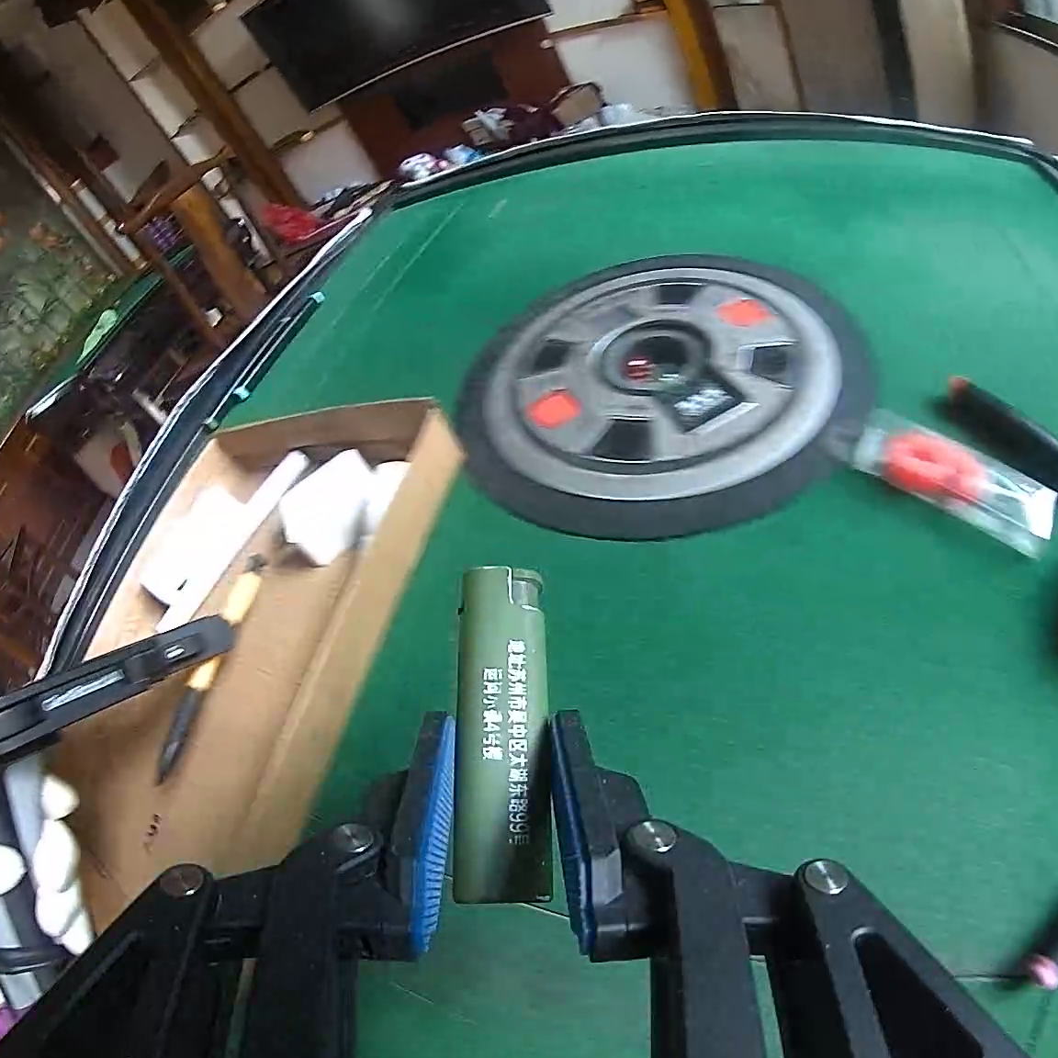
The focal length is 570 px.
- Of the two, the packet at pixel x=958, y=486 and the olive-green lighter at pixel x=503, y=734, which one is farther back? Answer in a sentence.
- Of the packet at pixel x=958, y=486 and the olive-green lighter at pixel x=503, y=734, the camera is farther from the packet.
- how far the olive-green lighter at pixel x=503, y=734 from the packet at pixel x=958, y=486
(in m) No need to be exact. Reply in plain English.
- Straight-line distance, the olive-green lighter at pixel x=503, y=734 to the packet at pixel x=958, y=486: 0.20 m.
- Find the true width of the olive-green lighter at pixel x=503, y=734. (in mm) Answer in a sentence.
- A grasp on the olive-green lighter at pixel x=503, y=734 requires a jaw opening of about 17 mm.
